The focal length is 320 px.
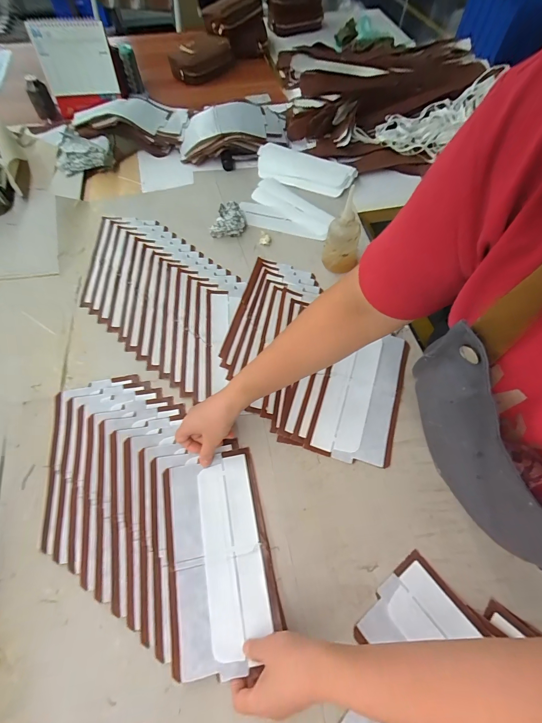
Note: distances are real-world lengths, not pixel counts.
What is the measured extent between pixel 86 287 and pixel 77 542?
44.6 centimetres

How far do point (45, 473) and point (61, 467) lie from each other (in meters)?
0.023

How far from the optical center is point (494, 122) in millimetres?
171

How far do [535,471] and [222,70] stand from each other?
128.0 cm

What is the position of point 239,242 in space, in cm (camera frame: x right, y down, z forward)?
(-6.9, -26.1, 71.0)

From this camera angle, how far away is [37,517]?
1.412 feet

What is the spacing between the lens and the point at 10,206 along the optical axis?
2.392ft

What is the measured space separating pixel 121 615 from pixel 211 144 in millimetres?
939

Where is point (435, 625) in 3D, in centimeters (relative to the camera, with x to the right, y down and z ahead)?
(19.2, 30.9, 37.9)

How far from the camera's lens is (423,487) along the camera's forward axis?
461mm

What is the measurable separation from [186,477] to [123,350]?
254 mm

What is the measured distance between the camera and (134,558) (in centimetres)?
40.3

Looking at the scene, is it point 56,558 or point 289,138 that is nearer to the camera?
point 56,558

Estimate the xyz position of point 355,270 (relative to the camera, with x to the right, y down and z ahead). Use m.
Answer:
(0.091, -0.098, 0.350)

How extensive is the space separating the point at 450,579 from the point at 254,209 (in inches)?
29.99

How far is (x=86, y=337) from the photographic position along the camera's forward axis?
0.577m

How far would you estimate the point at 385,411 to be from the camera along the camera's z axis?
514 mm

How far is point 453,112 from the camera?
817mm

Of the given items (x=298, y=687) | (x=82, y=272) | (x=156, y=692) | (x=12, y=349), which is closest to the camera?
(x=298, y=687)

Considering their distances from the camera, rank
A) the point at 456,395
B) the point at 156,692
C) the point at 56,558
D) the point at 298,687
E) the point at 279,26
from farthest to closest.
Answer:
the point at 279,26 → the point at 56,558 → the point at 156,692 → the point at 298,687 → the point at 456,395

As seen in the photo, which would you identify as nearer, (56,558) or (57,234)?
(56,558)

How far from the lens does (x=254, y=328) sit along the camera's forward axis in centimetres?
58.1

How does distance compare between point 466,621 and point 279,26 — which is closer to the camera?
point 466,621
